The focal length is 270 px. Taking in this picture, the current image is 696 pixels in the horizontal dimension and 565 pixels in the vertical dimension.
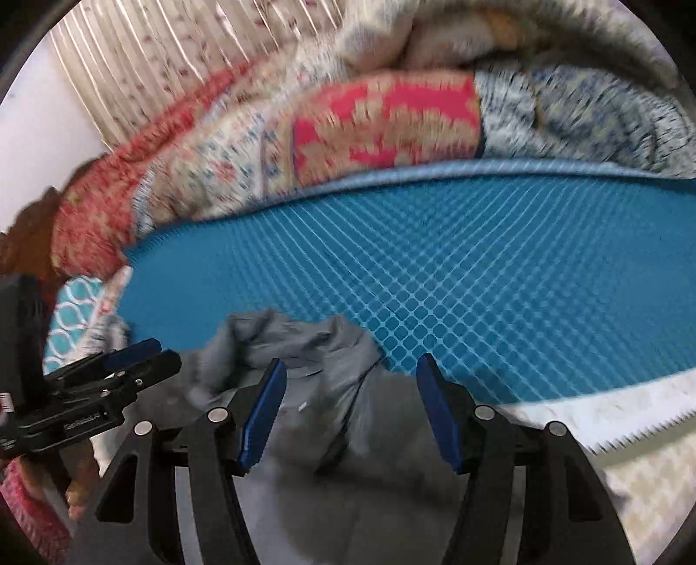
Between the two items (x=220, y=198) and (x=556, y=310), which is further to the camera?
(x=220, y=198)

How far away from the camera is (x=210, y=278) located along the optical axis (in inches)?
13.41

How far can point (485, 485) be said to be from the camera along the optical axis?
0.138 ft

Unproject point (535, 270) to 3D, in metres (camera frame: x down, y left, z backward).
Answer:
(-0.022, -0.156, -0.184)

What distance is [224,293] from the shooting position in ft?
1.028

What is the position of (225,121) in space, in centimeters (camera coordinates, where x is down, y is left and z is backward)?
(-29.9, 21.2, -34.7)

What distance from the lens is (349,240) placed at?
27.6 centimetres

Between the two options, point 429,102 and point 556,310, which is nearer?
point 556,310

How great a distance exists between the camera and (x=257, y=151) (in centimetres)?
31.9

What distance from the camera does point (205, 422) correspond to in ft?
0.211

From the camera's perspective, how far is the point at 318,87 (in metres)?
0.314

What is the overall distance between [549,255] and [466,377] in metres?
0.132

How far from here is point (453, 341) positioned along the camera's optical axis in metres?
0.187

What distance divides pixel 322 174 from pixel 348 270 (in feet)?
0.477

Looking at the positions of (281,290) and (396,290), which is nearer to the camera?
(396,290)

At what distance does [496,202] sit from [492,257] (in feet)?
0.236

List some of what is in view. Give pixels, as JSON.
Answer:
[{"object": "garment", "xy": [305, 391]}]

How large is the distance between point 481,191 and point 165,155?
580mm
